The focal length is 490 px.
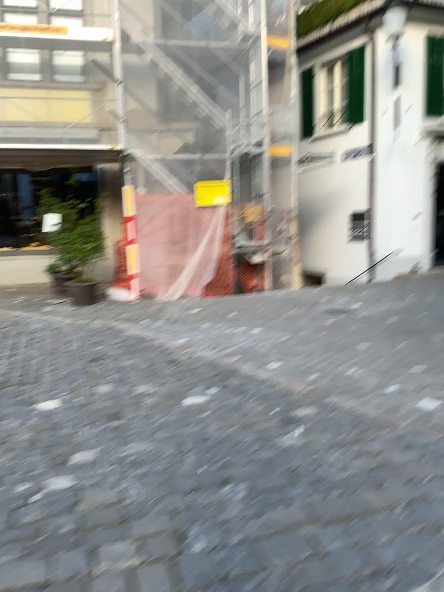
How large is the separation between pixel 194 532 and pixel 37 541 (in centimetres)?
61

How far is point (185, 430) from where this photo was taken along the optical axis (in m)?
2.97

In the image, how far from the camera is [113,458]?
2613mm

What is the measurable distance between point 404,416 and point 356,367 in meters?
1.06

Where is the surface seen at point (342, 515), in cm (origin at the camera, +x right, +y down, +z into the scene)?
(51, 95, 207)

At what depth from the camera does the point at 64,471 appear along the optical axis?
2.47m

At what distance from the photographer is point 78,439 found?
286 cm

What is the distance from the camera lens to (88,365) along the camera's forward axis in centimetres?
446

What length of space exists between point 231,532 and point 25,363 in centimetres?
327

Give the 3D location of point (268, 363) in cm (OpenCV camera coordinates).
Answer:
(43, 67, 448)

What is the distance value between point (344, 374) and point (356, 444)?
1309 millimetres

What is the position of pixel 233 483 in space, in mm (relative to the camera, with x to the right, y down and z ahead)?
(59, 920, 2326)

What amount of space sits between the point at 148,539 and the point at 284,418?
4.59 ft

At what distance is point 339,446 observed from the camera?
8.95 ft

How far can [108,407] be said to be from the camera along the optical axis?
11.1ft

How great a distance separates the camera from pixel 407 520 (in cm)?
204

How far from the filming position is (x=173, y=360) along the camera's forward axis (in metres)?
4.63

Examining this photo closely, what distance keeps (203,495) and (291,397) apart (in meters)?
1.43
